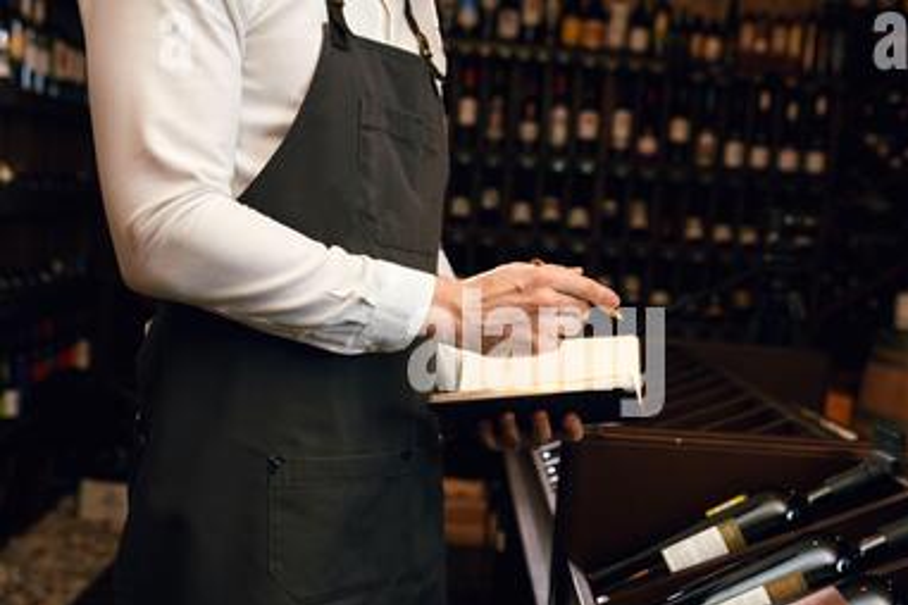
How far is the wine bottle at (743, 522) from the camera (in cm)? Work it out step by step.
Opposite edges: (594, 587), (899, 454)
Actual size ≈ 42.4 cm
Size in pixels = √((899 - 594)² + (587 - 454)²) = 333 px
Focal length ≈ 1080 px
Distance = focal length · actual size / size in pixels = 1080 · 42.4 / 333 = 137.5 cm
